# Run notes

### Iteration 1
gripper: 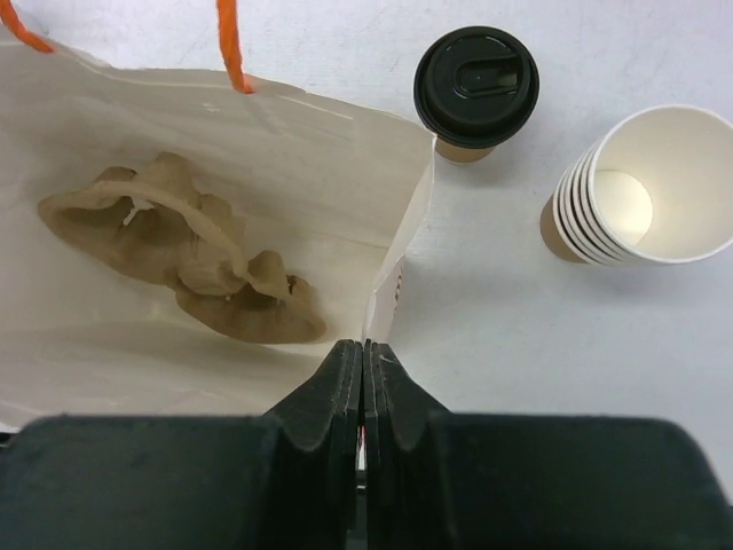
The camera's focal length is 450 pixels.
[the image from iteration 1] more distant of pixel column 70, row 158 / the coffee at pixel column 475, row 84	the coffee at pixel column 475, row 84

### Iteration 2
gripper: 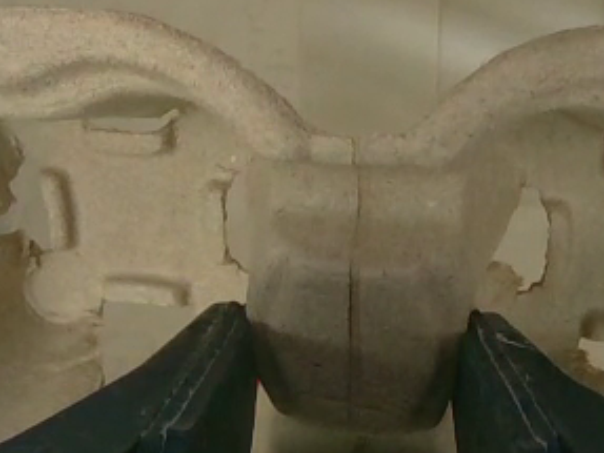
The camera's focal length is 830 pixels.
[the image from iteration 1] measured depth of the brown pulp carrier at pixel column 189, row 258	29.8 centimeters

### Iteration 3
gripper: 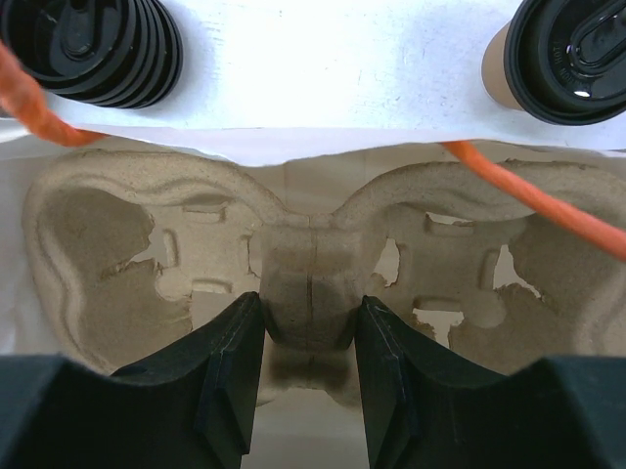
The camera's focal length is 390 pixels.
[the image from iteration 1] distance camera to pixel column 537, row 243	39.6 centimeters

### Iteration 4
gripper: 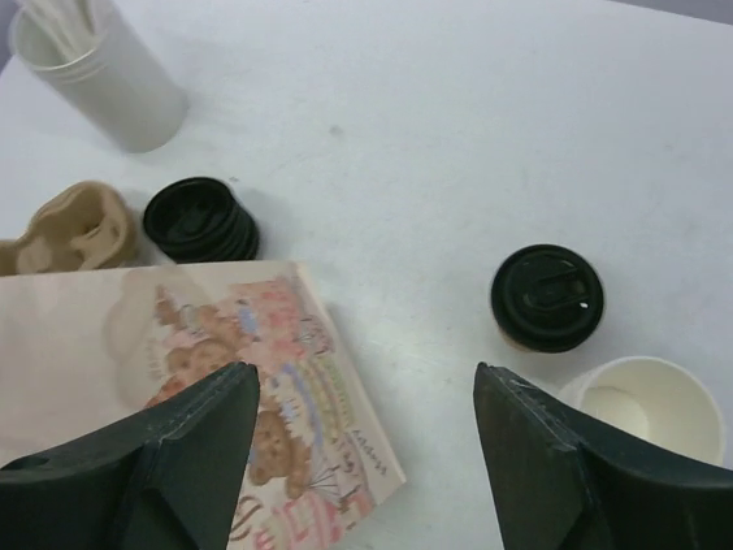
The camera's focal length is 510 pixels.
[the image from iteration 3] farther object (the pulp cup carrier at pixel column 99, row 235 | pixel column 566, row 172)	the pulp cup carrier at pixel column 99, row 235
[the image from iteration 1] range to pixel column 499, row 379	39.2 centimeters
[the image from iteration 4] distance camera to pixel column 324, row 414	38.9 centimeters
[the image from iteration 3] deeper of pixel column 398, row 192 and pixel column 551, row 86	pixel column 551, row 86
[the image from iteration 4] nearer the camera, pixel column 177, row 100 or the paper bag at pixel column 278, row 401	the paper bag at pixel column 278, row 401
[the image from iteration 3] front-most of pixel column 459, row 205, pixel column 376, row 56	pixel column 459, row 205
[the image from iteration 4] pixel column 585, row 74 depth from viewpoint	56.3 centimeters
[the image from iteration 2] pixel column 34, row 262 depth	18.6 centimeters
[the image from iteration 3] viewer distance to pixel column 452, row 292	16.1 centimeters
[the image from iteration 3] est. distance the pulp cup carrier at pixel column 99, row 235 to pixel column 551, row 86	24.0 centimeters
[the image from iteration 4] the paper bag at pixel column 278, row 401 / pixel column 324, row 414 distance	4.5 centimeters
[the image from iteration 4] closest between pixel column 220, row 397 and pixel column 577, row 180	pixel column 220, row 397
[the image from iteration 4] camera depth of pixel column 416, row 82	59.1 centimeters
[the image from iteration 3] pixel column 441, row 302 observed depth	16.3 centimeters
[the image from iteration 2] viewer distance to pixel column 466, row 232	12.4 centimeters
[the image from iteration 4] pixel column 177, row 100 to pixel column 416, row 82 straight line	28.4 centimeters
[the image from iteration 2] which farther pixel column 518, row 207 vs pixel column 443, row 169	pixel column 518, row 207
